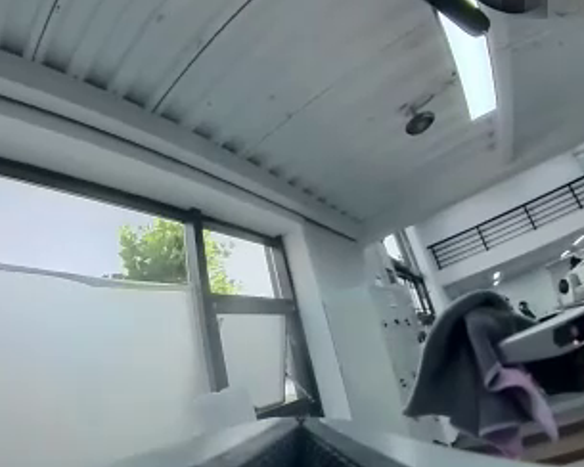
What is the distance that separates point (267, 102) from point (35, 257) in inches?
64.37

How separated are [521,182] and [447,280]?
107.74 inches

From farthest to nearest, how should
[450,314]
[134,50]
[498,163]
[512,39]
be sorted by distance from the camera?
1. [498,163]
2. [512,39]
3. [134,50]
4. [450,314]

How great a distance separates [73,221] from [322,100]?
1.75 meters

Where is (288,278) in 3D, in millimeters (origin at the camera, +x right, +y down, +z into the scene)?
(-36, 413, 2624)

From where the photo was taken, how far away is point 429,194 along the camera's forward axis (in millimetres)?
3128

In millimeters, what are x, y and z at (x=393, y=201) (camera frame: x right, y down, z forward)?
(1208, -392, 3357)

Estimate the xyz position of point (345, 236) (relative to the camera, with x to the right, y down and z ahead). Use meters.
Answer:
(0.632, 0.028, 3.373)

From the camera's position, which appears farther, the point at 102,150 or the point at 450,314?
the point at 102,150

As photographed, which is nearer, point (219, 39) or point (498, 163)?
point (219, 39)

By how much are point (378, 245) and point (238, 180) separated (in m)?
2.79

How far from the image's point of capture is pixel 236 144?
2.10m

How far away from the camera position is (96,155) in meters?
1.44

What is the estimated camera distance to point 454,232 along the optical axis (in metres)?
6.23

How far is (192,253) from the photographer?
1957 millimetres

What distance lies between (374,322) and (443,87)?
1.86 meters

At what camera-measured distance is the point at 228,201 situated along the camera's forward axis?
2137mm

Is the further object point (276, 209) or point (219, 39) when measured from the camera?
point (276, 209)

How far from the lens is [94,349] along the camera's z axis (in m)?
1.23

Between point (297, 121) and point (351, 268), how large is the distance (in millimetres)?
1734

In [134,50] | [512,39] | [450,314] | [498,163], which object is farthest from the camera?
[498,163]

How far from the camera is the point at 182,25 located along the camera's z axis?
1.28 m

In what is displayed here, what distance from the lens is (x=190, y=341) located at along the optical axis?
5.502ft
